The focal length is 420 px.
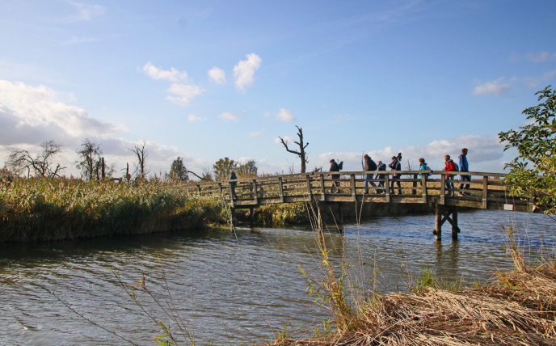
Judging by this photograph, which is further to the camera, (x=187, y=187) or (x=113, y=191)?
(x=187, y=187)

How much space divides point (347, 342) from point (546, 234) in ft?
54.4

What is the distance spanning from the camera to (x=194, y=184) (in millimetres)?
25375

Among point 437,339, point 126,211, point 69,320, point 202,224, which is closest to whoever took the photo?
point 437,339

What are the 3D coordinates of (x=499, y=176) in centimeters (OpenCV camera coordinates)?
(744, 12, 1398)

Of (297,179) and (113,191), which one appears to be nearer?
(113,191)

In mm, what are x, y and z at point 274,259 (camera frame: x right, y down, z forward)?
(-103, 2459, 11766)

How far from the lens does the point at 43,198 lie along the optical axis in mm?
14648

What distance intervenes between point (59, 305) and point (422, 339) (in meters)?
6.66

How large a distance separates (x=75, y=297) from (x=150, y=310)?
5.90 feet

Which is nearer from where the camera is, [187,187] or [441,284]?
[441,284]

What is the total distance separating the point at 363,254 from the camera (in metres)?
13.1

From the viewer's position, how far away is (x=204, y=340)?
5.64 meters

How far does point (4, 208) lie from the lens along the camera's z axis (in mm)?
13836

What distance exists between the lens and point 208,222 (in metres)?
20.8

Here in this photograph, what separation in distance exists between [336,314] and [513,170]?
199 inches

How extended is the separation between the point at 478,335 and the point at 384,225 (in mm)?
18199

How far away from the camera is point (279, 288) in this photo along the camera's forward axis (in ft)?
28.0

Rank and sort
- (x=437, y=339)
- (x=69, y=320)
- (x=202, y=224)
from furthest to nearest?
(x=202, y=224) > (x=69, y=320) > (x=437, y=339)

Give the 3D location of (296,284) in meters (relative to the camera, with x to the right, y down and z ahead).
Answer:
(0.38, 2.36, 8.77)

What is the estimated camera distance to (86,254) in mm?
12453

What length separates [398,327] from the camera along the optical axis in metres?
3.63

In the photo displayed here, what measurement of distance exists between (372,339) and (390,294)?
3.73 feet
